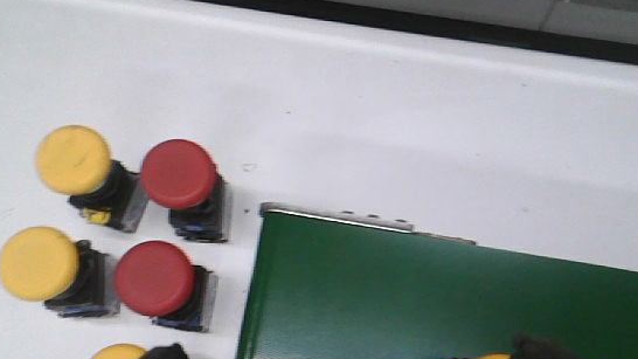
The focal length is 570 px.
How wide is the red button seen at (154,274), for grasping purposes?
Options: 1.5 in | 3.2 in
1.5 in
